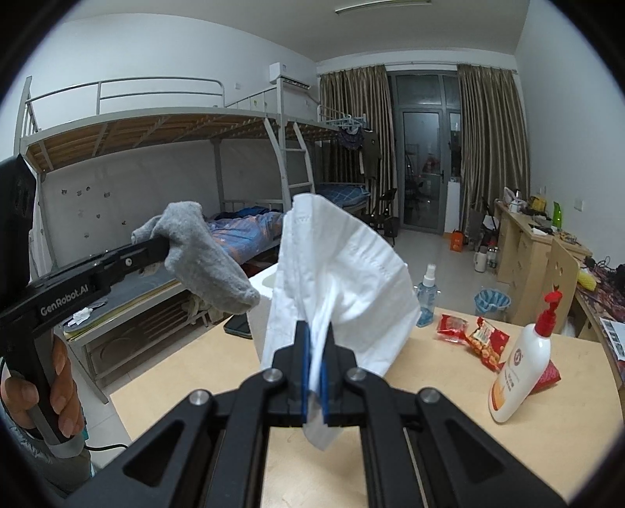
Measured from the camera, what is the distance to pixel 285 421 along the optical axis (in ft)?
0.214

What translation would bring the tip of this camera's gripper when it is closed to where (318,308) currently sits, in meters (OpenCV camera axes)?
(0.002, -0.016, -0.010)

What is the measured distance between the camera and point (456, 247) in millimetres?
2724

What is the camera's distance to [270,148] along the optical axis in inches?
115.46

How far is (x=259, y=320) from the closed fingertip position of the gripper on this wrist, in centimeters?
19.2

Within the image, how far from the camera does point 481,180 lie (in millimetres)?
2546

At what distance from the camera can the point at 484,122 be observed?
2211mm

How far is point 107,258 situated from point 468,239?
351.5 centimetres

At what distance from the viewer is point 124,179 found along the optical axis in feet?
4.999

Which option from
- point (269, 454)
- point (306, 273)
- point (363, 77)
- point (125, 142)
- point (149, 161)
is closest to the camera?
point (306, 273)

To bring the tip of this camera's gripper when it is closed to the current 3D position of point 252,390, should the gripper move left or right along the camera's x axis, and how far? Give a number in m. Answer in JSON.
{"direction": "left", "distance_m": 0.020}

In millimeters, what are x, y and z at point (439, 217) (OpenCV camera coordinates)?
(1933, -738, 3252)

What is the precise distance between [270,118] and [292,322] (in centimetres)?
194.2

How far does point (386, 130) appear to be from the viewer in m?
3.083

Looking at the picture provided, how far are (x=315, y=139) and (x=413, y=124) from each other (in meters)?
1.561

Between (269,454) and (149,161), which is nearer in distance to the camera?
(269,454)

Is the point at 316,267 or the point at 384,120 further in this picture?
the point at 384,120

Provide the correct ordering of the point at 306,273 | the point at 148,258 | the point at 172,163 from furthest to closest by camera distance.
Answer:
the point at 172,163 → the point at 148,258 → the point at 306,273

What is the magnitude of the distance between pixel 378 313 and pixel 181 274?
0.145 meters

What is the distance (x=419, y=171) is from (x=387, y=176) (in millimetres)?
520

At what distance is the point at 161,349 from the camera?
53.47 inches

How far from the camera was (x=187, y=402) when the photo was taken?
0.193 ft

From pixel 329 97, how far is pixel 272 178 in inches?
74.68

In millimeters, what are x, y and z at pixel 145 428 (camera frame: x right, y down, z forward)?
(-250, 243, 228)

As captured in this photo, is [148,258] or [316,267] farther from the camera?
[148,258]

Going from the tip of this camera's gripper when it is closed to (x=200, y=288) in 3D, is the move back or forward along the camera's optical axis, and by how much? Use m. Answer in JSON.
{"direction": "forward", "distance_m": 0.051}

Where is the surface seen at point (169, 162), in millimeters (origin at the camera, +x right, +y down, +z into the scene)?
(-1388, -1008, 1870)
